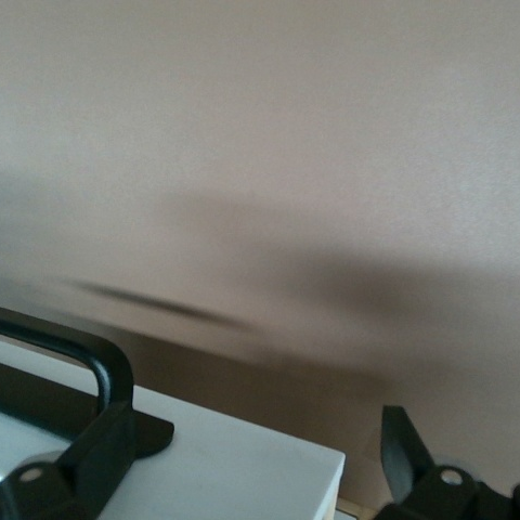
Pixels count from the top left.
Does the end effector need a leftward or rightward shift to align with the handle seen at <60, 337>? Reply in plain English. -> The handle seen at <60, 337> lies to the gripper's left.
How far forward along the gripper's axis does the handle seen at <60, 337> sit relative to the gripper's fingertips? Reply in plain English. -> Depth-wise, along the approach, the handle seen at <60, 337> lies in front of the fingers by 0.7 cm.
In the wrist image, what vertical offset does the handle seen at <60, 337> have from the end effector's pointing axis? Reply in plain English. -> The gripper's vertical error to the handle seen at <60, 337>, expressed in its own frame, is 2.9 cm up.
